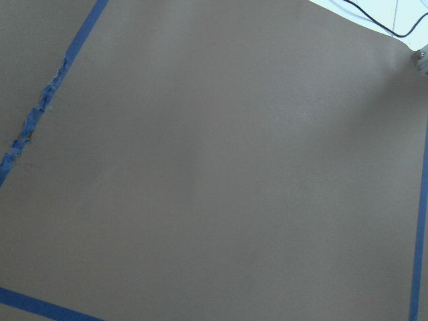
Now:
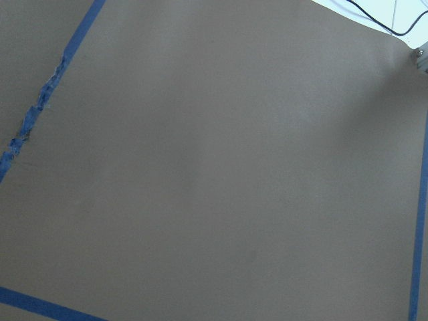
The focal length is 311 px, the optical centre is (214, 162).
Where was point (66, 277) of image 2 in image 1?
[67, 279]
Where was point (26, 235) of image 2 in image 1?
[27, 237]
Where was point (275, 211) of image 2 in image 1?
[276, 213]
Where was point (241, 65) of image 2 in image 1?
[242, 66]
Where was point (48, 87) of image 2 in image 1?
[50, 89]
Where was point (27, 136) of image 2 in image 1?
[28, 138]
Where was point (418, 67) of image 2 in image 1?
[419, 69]
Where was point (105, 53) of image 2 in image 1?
[107, 54]
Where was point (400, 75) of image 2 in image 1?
[401, 77]
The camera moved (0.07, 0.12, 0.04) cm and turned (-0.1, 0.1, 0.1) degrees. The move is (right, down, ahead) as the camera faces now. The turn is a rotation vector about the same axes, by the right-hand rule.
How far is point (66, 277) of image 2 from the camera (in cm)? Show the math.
In image 1: (67, 279)
Lens distortion: small
Without the rotation = (67, 279) rotated by (0.1, -0.1, -0.1) degrees = (67, 279)
Disparity in y = 279 - 277 = 2 px, too small to triangulate
Estimated depth ~ 24.1 cm
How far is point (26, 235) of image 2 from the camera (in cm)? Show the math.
In image 1: (27, 237)
Lens distortion: small
Without the rotation = (27, 237) rotated by (0.1, -0.1, -0.1) degrees = (26, 237)
Disparity in y = 237 - 235 = 2 px, too small to triangulate
Estimated depth ~ 24.3 cm
